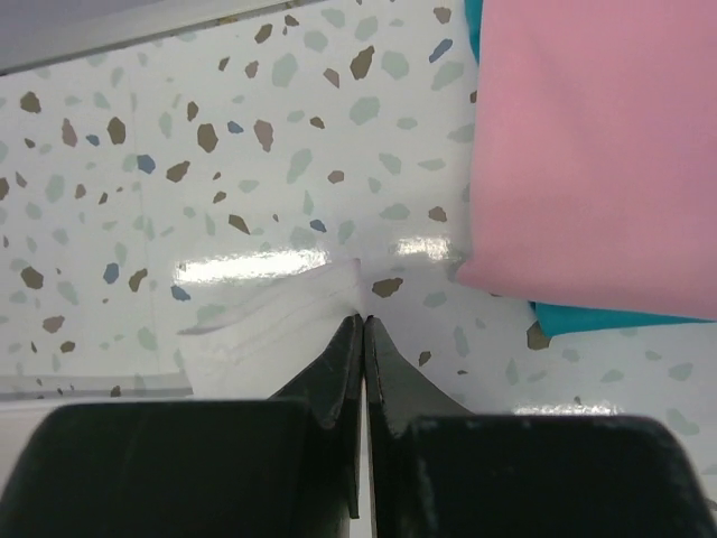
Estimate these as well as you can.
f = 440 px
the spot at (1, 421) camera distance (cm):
33.7
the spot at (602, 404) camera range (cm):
24.3
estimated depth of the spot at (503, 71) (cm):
19.9
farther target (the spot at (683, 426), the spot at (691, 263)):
spot at (683, 426)
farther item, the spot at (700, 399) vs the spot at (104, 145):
spot at (104, 145)
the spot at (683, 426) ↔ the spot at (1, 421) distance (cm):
46.6
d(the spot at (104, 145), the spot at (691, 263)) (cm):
35.6
